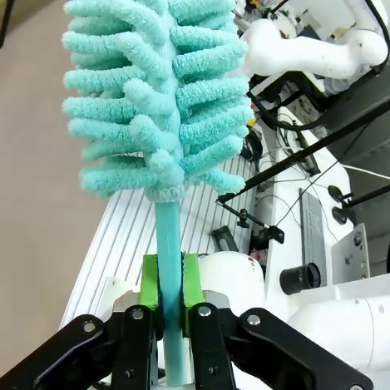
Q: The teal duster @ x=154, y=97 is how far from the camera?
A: Approximately 8.6 centimetres.
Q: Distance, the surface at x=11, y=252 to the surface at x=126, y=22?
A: Somewhere around 46.6 centimetres.
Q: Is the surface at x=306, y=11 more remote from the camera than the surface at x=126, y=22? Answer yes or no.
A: Yes.
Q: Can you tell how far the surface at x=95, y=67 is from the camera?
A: 9.0 centimetres, roughly.
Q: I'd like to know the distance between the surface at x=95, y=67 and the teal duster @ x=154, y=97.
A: They're about 2.5 centimetres apart.
